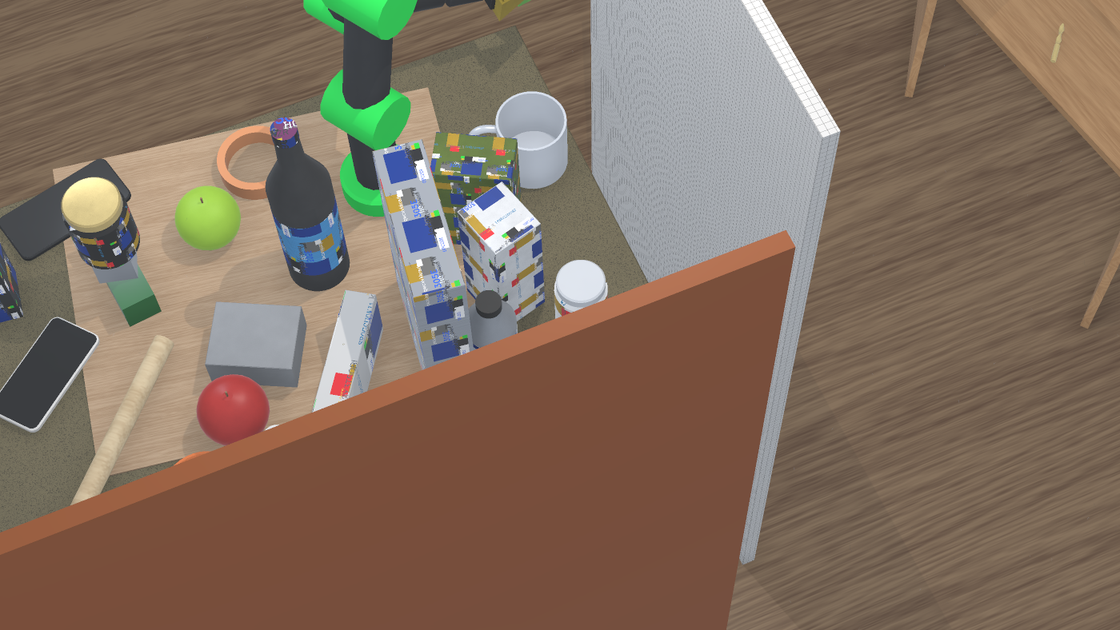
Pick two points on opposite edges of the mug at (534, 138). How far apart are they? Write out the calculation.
True span: about 11.3 cm
Edges: (501, 105), (565, 169)
Span in pixels = sqrt((565 - 501)^2 + (169 - 105)^2) = 91 px
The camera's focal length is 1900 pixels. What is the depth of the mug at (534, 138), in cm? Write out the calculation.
Distance from the camera = focal length * true span / span in pixels = 1900 * 11.3 / 91 = 235.9 cm
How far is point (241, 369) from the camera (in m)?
2.238
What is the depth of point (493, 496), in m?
1.962
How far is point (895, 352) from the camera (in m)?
3.119
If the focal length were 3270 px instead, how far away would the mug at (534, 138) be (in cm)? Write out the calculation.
Distance from the camera = focal length * true span / span in pixels = 3270 * 11.3 / 91 = 406.1 cm
